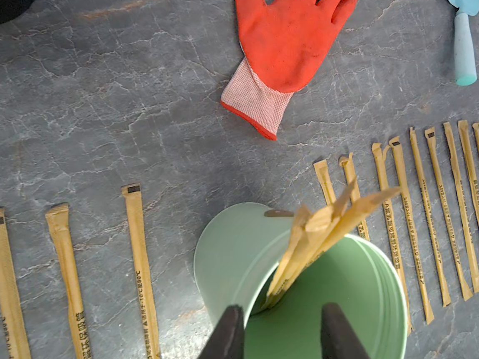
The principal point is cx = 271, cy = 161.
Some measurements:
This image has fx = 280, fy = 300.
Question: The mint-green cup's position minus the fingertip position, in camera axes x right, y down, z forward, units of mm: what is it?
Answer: (56, 30, 112)

